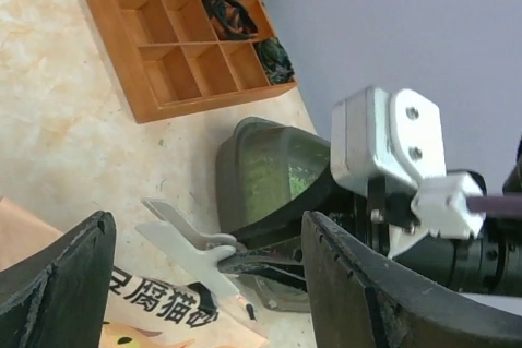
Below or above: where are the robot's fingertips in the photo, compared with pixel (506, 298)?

The robot's fingertips appear above pixel (506, 298) in the photo.

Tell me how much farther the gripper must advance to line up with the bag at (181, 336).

Still 2.3 in.

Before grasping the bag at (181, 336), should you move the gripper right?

no

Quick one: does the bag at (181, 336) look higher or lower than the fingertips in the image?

The bag at (181, 336) is lower in the image.

